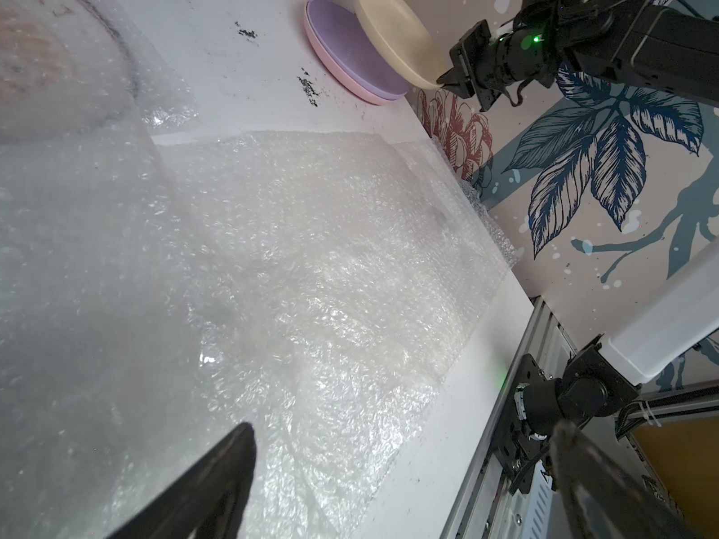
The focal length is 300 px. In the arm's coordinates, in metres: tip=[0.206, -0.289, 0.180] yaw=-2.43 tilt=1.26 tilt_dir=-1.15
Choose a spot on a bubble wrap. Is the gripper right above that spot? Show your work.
Bubble wrap: pixel (271, 285)
Where the gripper would land: (233, 479)
Error right in the image ≈ -0.014 m, after correcting for the viewing angle (in raw pixels, the point is right of the landing spot)
Error up in the image ≈ 0.131 m
Image right, in the arm's axes = (cos(yaw), sin(yaw)) = (cos(-2.43), sin(-2.43)) = (-0.757, -0.653)
Image up, in the arm's axes = (-sin(yaw), cos(yaw)) = (0.653, -0.757)
Move = error right * image right + error up * image up = -0.014 * (-0.757, -0.653) + 0.131 * (0.653, -0.757) = (0.096, -0.090) m
Target = tip + move = (0.206, -0.289) + (0.096, -0.090) = (0.302, -0.379) m
Length of the move = sqrt(0.096^2 + (-0.090)^2) = 0.132 m
Lined up (within 0.02 m)? 0.132 >= 0.02, so no
